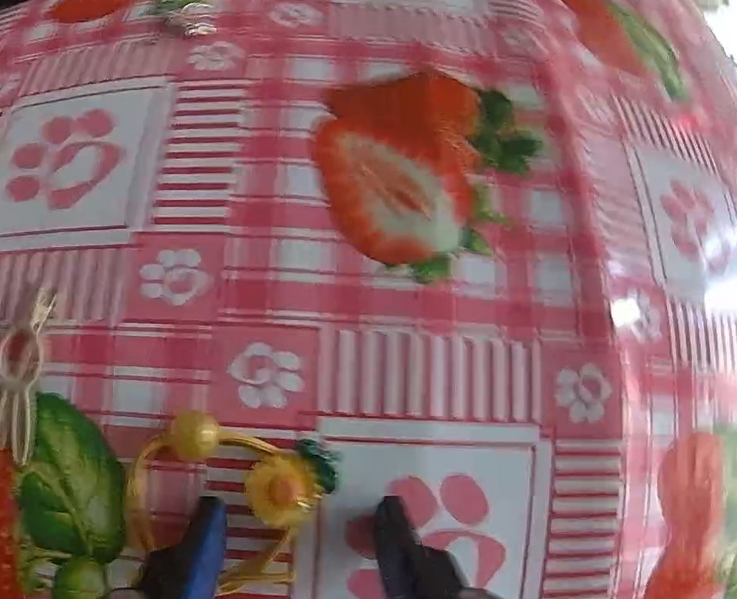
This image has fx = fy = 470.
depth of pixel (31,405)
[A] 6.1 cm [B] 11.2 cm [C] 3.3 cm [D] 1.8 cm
B
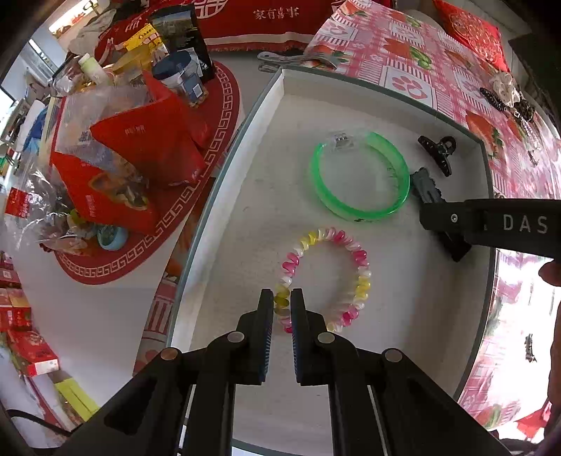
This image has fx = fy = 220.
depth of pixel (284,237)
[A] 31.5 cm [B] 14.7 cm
B
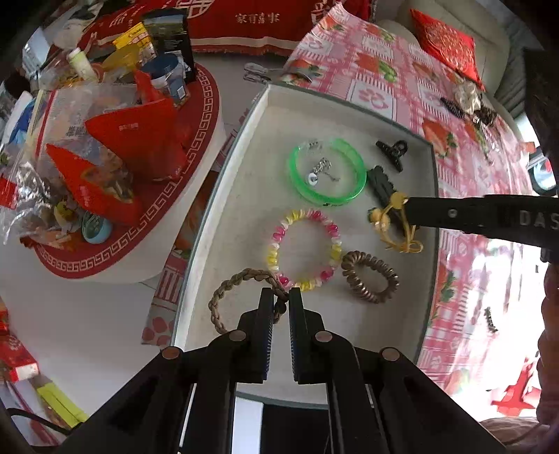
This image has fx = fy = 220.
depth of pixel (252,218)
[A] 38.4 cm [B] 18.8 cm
B
